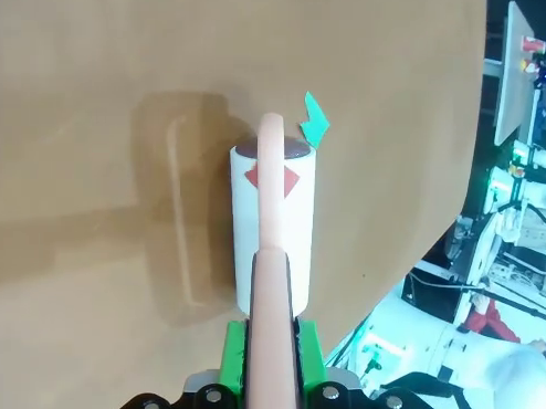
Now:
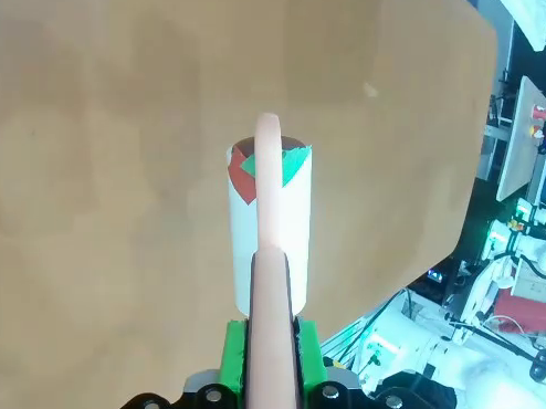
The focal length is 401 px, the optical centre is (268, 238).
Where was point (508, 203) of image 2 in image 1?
[505, 147]
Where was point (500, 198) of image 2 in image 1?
[498, 142]
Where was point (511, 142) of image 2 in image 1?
[504, 77]
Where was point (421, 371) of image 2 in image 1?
[435, 375]
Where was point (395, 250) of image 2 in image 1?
[385, 232]
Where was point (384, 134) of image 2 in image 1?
[341, 39]
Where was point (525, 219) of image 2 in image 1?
[523, 163]
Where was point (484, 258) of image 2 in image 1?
[487, 211]
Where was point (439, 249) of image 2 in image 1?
[444, 215]
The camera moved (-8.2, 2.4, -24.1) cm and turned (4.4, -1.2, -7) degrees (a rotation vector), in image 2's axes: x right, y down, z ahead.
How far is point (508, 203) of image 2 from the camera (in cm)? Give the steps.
In image 1: (505, 147)
Lens distortion: too large to triangulate
Estimated depth ≈ 199.9 cm
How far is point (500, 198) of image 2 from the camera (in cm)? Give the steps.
In image 1: (498, 142)
Lens distortion: too large to triangulate
Estimated depth ≈ 166.1 cm
